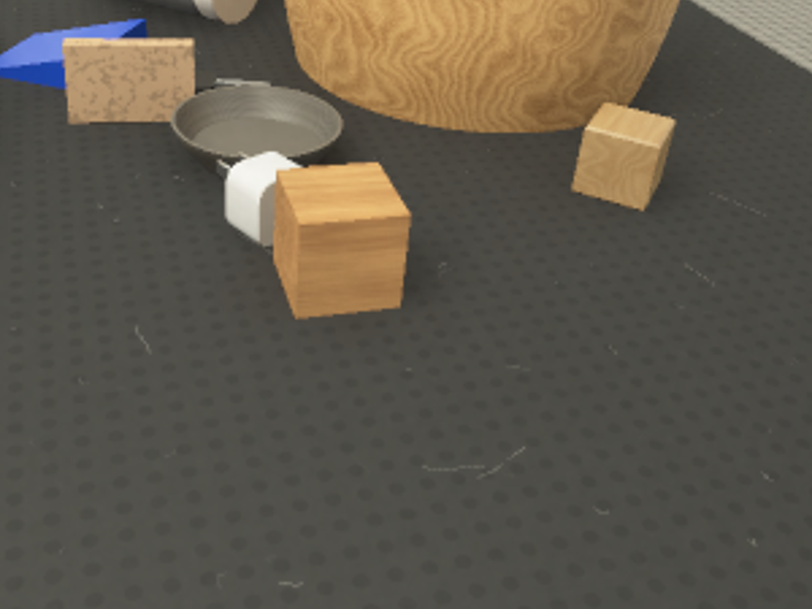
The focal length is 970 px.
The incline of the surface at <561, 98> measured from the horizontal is 77 degrees.
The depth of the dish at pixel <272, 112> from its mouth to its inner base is 15 millimetres.
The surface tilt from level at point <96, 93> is 90 degrees.
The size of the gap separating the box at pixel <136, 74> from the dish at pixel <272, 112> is 6 millimetres.
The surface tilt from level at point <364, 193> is 0 degrees.
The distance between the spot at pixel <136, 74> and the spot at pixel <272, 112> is 74 millimetres.
